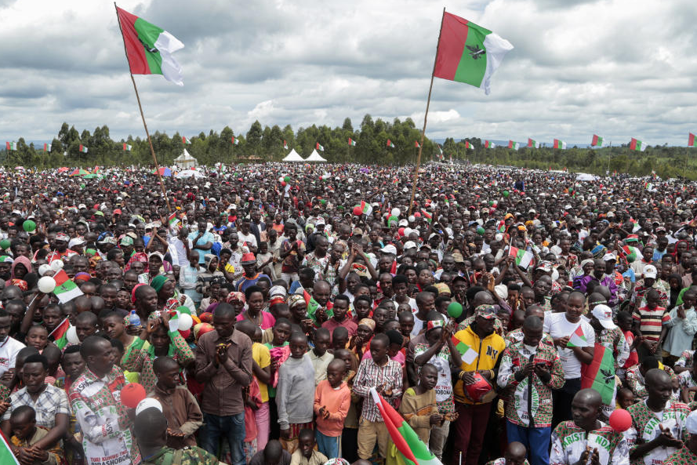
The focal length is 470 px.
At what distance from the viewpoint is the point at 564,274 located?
25.6 feet

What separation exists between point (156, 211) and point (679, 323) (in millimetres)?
12567

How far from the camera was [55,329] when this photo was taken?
4.80 meters

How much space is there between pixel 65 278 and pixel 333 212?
9.89 meters

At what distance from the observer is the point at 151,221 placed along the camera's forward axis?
12408 mm

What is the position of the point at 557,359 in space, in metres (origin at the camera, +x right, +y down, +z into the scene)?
(1.83, 1.11, 4.09)

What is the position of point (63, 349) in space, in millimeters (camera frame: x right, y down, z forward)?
(-2658, 1091, 4356)

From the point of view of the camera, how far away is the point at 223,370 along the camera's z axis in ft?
13.1

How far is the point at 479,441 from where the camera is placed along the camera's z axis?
15.4 feet

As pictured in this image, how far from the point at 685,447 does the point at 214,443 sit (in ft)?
11.9

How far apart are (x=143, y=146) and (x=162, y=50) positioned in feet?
209

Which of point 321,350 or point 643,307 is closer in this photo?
point 321,350

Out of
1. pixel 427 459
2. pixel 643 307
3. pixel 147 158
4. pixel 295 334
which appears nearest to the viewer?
pixel 427 459

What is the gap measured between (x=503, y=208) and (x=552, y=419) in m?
14.8

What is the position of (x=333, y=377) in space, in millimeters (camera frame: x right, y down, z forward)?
(-130, 1269, 4082)

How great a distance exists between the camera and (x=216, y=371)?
397cm

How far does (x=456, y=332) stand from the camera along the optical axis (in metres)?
4.63

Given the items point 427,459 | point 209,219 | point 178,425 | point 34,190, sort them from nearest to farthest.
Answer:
point 427,459 → point 178,425 → point 209,219 → point 34,190

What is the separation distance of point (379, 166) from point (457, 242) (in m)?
64.2

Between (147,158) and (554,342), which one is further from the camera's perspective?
(147,158)

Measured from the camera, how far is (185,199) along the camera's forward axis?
19.1 m

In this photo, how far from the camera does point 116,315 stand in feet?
13.5

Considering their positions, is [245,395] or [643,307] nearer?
[245,395]
